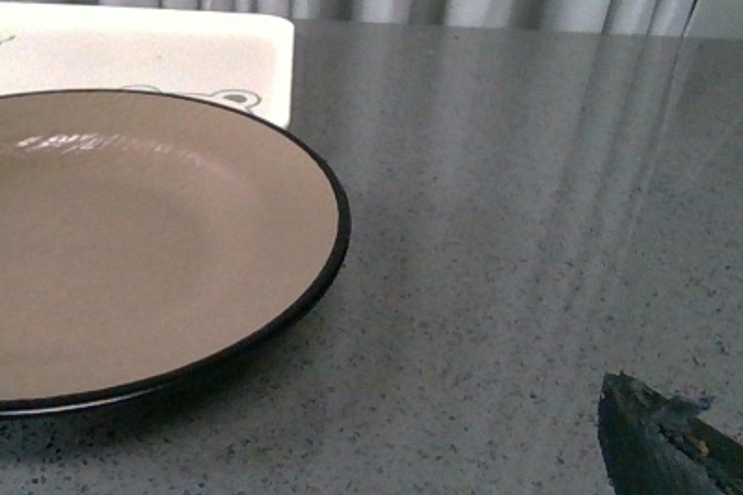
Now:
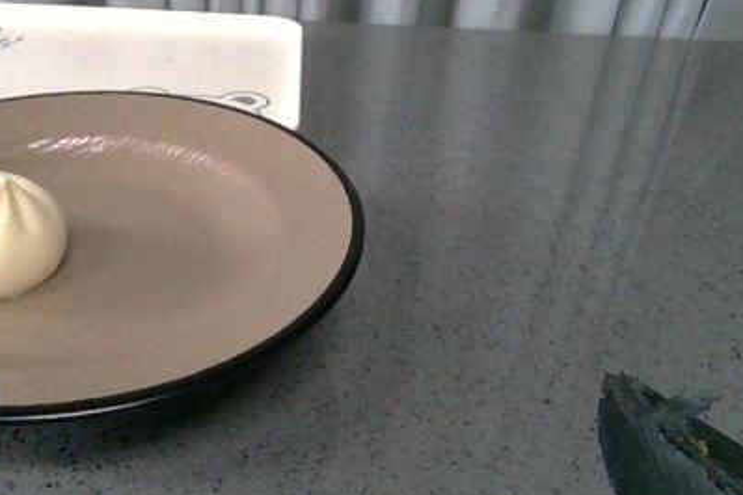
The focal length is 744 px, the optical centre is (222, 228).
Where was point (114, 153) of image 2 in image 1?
[103, 151]
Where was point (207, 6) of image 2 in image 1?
[199, 4]
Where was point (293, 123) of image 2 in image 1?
[283, 121]
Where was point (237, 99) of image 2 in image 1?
[228, 97]
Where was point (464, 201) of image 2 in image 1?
[453, 198]
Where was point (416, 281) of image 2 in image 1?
[404, 278]
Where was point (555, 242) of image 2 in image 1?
[543, 239]
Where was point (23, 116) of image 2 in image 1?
[12, 114]
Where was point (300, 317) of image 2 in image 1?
[285, 312]
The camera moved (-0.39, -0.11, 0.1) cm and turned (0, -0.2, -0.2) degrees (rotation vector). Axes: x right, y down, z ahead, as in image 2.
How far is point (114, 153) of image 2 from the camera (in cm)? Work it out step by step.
Match in image 1: (103, 151)
Lens distortion: small
Without the rotation = (103, 151) rotated by (0, 0.2, 0.2) degrees = (106, 151)
Parallax in x = 106 - 114 = -8 px, too small to triangulate
Estimated depth ≈ 35.4 cm
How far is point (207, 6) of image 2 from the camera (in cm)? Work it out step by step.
Match in image 1: (199, 4)
Lens distortion: small
Without the rotation = (199, 4) rotated by (0, 0.2, 0.2) degrees = (202, 4)
Parallax in x = 202 - 207 = -5 px, too small to triangulate
Estimated depth ≈ 70.5 cm
